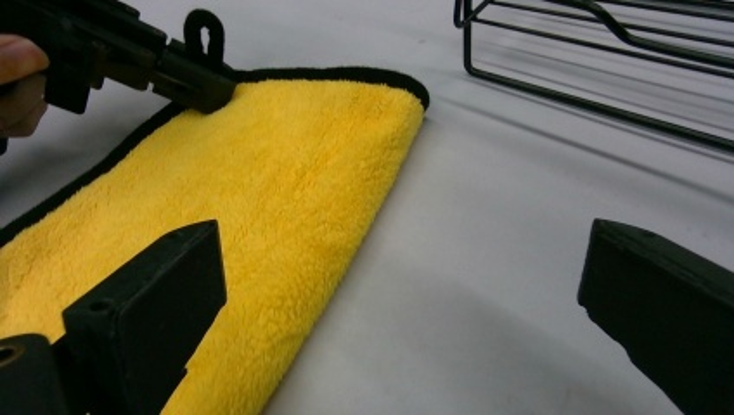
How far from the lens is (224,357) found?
0.124m

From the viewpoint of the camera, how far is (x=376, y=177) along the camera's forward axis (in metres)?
0.160

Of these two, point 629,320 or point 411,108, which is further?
point 411,108

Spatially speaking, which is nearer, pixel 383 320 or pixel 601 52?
pixel 383 320

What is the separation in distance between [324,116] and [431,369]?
0.411 ft

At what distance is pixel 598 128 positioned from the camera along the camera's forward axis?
174 millimetres

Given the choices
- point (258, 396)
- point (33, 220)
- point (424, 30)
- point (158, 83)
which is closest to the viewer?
point (258, 396)

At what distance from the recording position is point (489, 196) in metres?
0.163

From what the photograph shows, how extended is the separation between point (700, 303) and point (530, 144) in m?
0.124

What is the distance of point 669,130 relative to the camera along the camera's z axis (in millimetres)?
165

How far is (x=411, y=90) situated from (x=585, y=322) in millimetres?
121

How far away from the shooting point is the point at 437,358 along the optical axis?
0.128m

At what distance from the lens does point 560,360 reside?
121 mm

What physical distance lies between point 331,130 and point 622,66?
15.6 cm

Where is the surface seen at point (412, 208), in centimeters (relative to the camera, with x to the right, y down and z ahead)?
(2.1, 0.1, 16.7)

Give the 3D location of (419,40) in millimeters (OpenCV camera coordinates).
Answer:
(35, -108, 243)

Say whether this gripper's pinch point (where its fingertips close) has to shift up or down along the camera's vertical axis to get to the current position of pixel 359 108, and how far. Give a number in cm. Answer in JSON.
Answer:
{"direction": "up", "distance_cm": 5.5}

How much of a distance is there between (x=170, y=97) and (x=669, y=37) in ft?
0.904

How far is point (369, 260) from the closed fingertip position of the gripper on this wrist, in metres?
0.047

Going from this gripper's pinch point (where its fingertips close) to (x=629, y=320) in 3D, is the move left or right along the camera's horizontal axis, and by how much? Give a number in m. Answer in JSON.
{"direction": "right", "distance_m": 0.046}

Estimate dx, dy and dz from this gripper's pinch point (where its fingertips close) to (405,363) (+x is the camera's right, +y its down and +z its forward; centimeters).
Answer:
(0.5, 4.8, 1.7)

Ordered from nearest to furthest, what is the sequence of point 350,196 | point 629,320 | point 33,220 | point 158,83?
point 629,320 → point 350,196 → point 33,220 → point 158,83

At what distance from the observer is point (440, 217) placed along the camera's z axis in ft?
0.531

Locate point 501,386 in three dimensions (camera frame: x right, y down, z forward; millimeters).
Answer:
(43, 58, 120)

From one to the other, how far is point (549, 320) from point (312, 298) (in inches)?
3.28

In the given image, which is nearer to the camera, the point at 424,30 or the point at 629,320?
the point at 629,320

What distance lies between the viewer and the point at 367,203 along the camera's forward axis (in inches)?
6.13
